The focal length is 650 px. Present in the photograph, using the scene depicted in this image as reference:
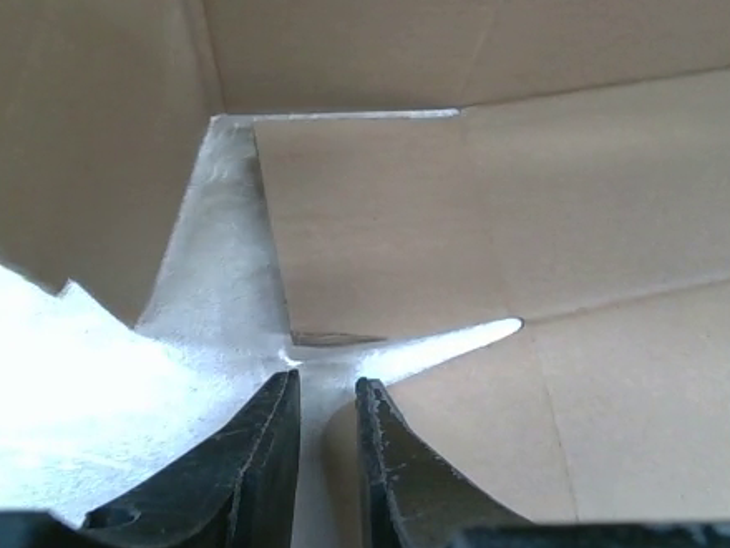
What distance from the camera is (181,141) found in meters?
0.147

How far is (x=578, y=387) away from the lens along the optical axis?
16.4 centimetres

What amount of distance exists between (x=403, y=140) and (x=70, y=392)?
0.338 feet

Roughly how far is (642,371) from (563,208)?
0.047 m

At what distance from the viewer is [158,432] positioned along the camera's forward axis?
5.86 inches

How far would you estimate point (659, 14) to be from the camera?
6.02 inches

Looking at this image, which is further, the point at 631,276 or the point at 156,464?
the point at 631,276

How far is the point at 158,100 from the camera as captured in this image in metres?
0.127

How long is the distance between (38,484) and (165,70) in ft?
0.311

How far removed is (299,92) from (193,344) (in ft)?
0.217

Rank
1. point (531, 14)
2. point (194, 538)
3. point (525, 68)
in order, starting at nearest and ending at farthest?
point (194, 538)
point (531, 14)
point (525, 68)

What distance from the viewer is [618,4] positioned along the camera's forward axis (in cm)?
14.6

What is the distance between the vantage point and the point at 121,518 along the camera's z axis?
0.073 m

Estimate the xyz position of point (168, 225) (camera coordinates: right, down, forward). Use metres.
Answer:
(-0.047, -0.012, 0.153)

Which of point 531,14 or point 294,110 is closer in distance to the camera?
point 531,14

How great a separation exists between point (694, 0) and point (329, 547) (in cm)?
15.3

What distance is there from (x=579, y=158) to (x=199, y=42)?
0.104m

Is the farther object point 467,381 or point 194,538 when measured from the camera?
point 467,381

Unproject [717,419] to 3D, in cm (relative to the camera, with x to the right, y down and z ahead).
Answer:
(9.2, 3.8, 16.8)

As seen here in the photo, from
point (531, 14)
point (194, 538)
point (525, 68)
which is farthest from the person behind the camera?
point (525, 68)

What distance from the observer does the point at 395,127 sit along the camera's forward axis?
0.172m

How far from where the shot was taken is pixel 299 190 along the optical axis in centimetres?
16.3

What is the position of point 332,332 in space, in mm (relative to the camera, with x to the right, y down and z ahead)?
(-8, 14, 157)
